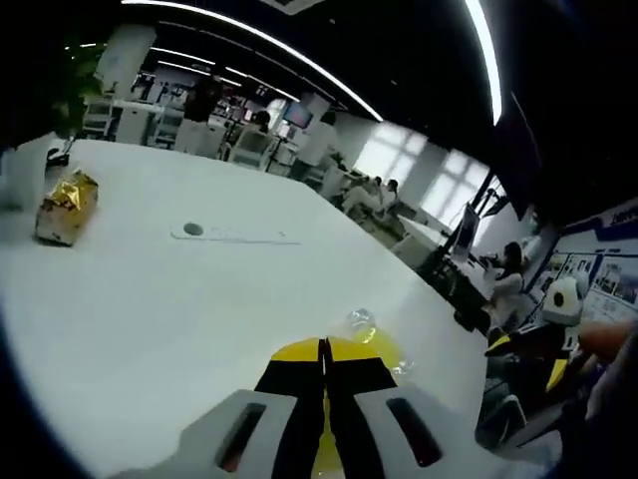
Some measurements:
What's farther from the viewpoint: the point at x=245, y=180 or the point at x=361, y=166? The point at x=361, y=166
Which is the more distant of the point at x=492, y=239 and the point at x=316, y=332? The point at x=492, y=239
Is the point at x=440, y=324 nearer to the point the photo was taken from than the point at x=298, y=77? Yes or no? Yes
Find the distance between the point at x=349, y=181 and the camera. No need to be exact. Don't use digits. Four hundred fifty-five centimetres
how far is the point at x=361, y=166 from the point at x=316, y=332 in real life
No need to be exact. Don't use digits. Five hundred sixty-four centimetres
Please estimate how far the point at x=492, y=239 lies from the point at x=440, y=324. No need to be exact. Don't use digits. Four hundred twenty-nine centimetres
